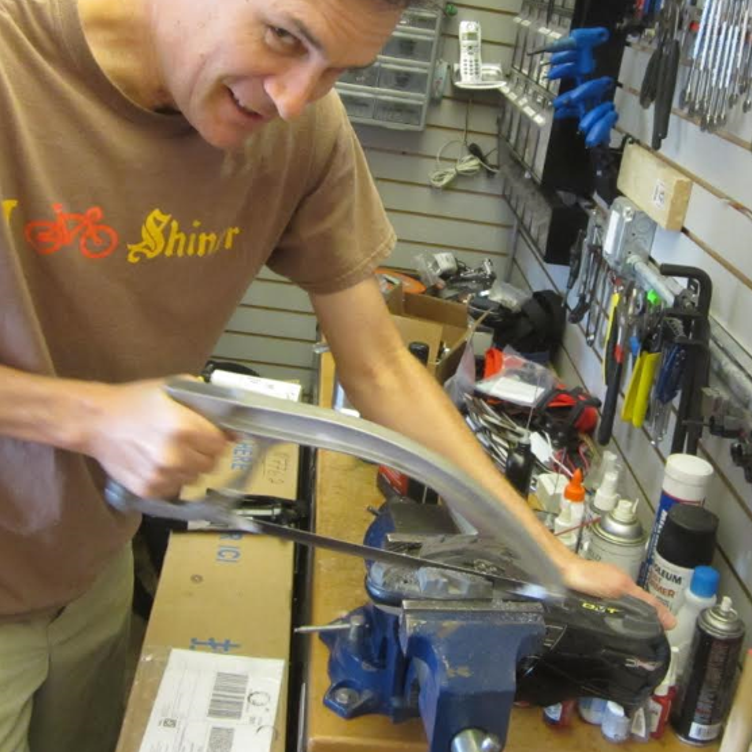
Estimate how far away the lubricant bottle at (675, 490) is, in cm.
150.6
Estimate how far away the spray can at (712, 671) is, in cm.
134.7
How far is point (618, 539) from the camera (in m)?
1.59
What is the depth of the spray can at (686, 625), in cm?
140.6
